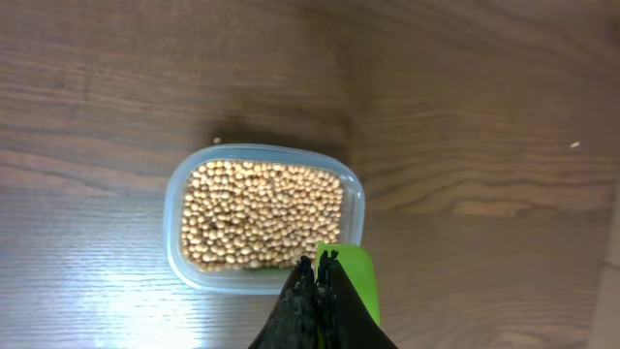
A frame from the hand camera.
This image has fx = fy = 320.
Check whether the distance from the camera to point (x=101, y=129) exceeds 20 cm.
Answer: Yes
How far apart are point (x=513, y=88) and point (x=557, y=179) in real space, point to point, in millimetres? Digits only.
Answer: 145
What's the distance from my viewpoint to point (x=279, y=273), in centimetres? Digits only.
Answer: 27.9
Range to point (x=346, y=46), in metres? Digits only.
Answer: 0.326
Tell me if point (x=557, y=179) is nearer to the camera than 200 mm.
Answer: No
